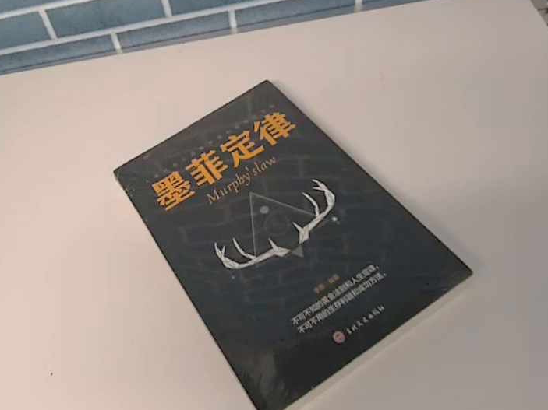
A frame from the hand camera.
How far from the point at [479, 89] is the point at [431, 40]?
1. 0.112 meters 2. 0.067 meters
2. 0.067 meters
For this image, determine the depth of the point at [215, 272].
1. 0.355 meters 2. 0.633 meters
1. 0.355 meters
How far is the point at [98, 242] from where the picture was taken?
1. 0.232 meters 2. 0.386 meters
2. 0.386 meters
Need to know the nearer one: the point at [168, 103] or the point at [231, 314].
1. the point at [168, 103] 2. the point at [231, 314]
2. the point at [231, 314]
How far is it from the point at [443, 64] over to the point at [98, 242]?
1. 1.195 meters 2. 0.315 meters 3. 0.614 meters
2. 0.315 meters
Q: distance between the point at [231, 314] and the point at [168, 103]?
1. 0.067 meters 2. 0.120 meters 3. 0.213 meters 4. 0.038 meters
3. 0.213 meters
